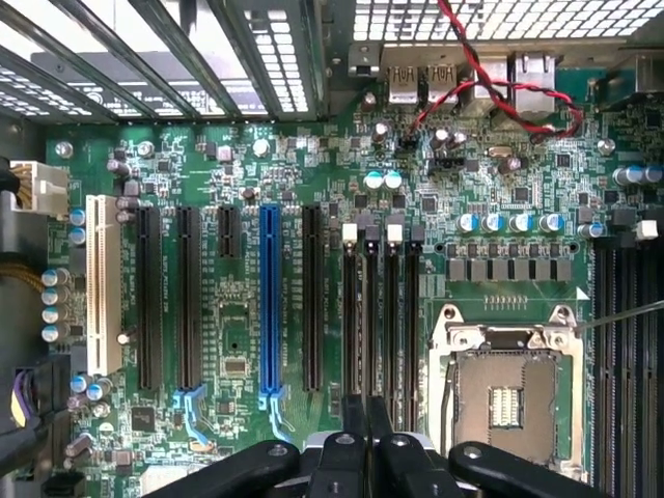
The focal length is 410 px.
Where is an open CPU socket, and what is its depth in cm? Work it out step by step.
Location: (508, 389)
Edge pixels: (427, 391), (582, 392)
Apparent span = √((582 - 427)² + (392 - 391)²) = 155 px
Physical span ≈ 7.8 cm
Distance from the camera = focal length · physical span / apparent span = 410 · 7.8 / 155 = 20.6 cm
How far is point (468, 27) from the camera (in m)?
0.15
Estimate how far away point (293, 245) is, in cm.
20.6
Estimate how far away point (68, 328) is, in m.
0.21
